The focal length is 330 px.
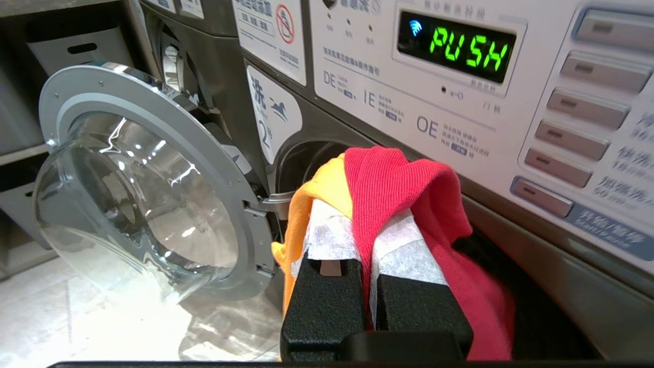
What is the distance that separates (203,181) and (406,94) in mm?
416

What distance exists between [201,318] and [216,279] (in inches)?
20.52

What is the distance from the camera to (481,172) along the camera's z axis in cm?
19.7

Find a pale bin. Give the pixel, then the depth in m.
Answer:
(76, 48), 0.952 m

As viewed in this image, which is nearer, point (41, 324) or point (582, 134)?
point (582, 134)

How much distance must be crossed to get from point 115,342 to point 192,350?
0.841 ft

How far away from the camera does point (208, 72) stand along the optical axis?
0.62 m

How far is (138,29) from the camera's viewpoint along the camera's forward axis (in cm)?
101.4

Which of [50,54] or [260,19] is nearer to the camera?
[260,19]

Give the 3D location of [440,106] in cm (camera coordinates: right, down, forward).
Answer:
(6.9, -4.8, 20.1)

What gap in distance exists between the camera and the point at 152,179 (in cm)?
53.8

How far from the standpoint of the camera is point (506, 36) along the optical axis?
0.15 meters

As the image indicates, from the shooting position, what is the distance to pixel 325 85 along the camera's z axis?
0.29 meters

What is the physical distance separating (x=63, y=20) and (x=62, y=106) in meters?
0.53

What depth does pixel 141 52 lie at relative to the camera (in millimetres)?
1094

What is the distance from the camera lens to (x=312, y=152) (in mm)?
481

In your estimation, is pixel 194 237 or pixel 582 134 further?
pixel 194 237

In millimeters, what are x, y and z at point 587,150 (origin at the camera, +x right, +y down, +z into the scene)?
(117, -15, 146)
